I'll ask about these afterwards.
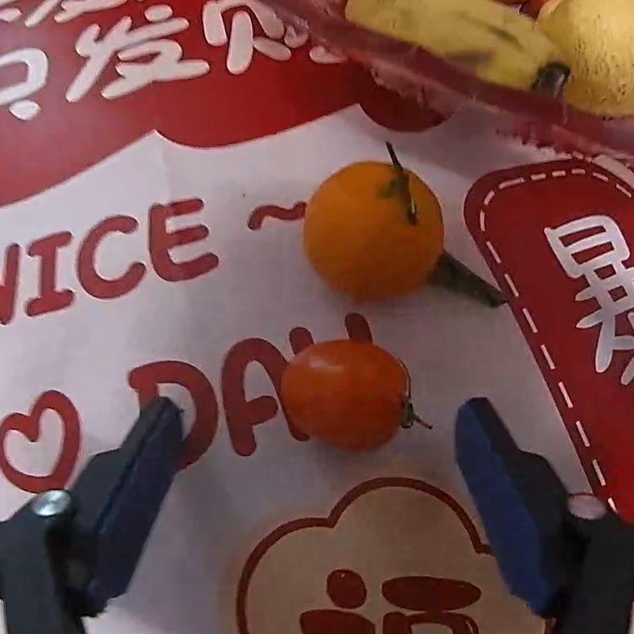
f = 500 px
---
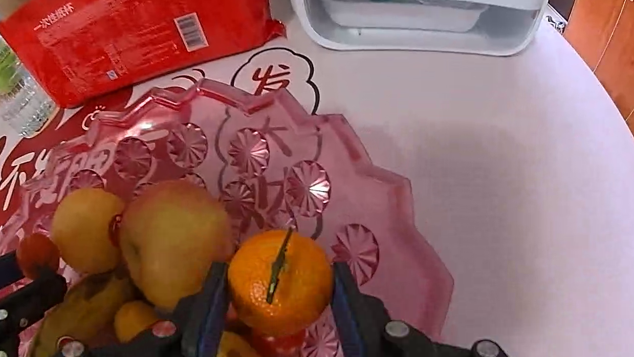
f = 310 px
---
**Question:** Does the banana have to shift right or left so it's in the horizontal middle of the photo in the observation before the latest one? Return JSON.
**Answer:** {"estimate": "left"}

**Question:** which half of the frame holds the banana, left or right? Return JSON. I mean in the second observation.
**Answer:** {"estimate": "left"}

